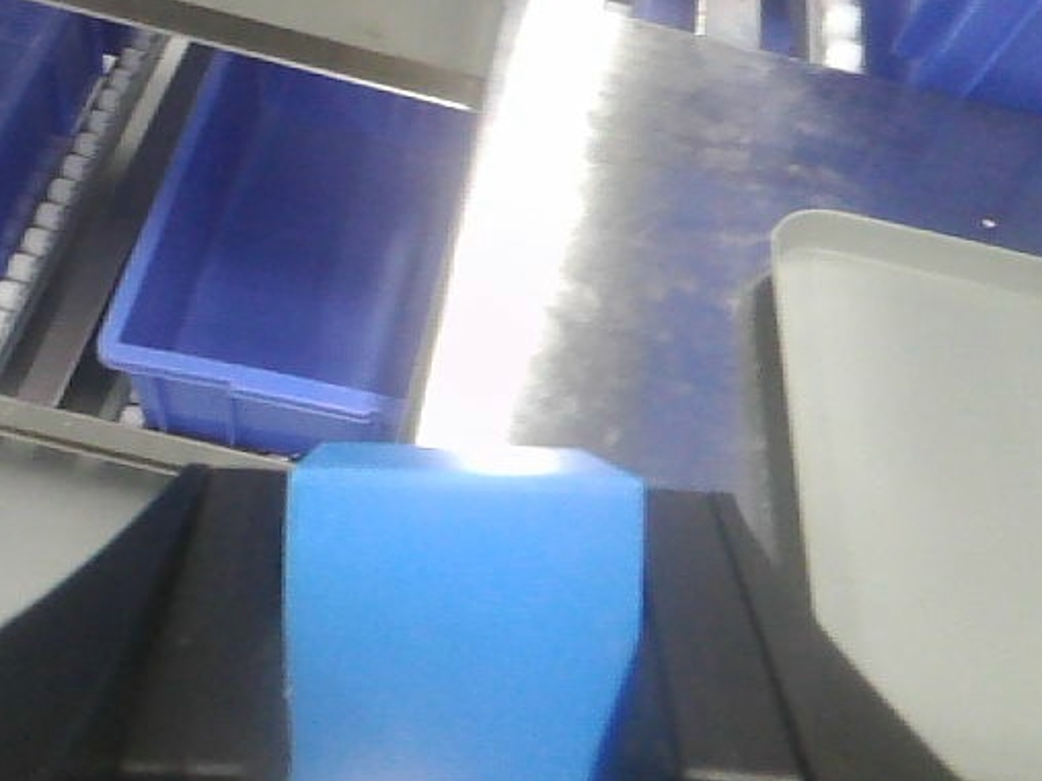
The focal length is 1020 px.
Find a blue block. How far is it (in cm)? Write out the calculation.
Pixel: (467, 588)
Opposite edges: (285, 640), (635, 643)
Span in the image = √((635 − 285)² + (643 − 640)²) = 350 px
True span ≈ 3.2 cm
Distance = focal length × true span / span in the image = 1020 × 3.2 / 350 = 9.3 cm
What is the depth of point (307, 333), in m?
1.048
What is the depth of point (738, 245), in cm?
45.3
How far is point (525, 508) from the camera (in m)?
0.094
